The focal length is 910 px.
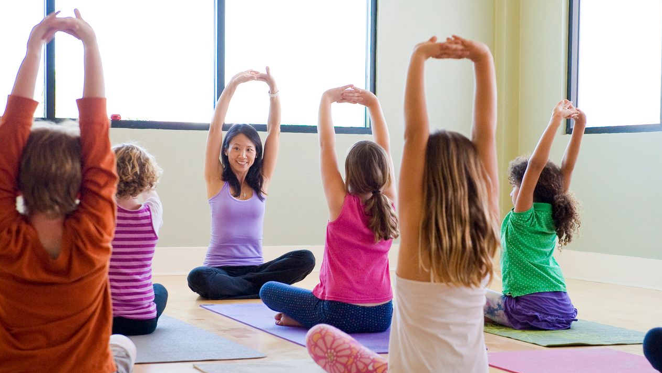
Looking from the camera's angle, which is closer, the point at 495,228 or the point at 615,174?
the point at 495,228

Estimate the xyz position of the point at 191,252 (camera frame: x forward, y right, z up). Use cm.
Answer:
(595, -91, -43)

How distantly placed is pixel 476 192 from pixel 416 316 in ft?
0.99

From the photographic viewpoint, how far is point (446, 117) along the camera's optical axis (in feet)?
21.8

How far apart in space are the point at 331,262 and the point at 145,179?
0.76m

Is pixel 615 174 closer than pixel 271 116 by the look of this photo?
No

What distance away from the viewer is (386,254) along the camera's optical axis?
3.44m

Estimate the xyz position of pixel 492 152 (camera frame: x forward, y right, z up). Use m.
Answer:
(2.02, 0.36, 0.08)

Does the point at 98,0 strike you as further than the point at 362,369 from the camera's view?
Yes

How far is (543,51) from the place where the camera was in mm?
6432

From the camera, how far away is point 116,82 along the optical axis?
5.89 m

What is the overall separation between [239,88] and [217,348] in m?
3.45

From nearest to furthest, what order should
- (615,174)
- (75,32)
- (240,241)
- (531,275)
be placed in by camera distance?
(75,32) < (531,275) < (240,241) < (615,174)

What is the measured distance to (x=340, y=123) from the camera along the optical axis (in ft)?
21.3

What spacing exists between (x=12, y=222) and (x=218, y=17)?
175 inches

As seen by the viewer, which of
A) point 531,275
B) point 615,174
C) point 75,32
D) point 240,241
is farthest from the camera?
point 615,174

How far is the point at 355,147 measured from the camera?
3.20 meters

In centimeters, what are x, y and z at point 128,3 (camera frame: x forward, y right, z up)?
(592, -131, 118)

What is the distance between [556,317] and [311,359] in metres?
1.17

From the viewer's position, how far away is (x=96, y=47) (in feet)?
6.39

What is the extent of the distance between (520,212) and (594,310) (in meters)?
1.10

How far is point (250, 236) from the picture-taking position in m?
4.65

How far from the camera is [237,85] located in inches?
153
